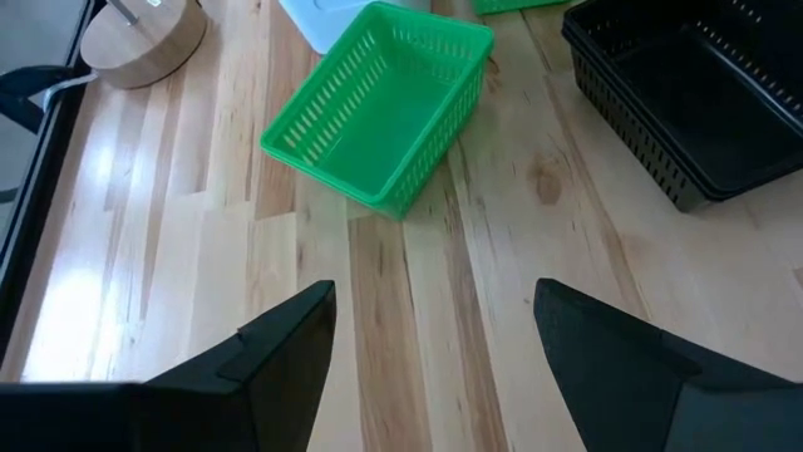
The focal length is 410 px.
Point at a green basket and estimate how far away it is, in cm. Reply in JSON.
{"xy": [366, 126], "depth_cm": 35.5}
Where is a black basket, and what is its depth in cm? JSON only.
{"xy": [690, 64], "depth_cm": 30.5}
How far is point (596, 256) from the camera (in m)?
0.27
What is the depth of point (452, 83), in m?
0.35
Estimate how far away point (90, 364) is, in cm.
32.7
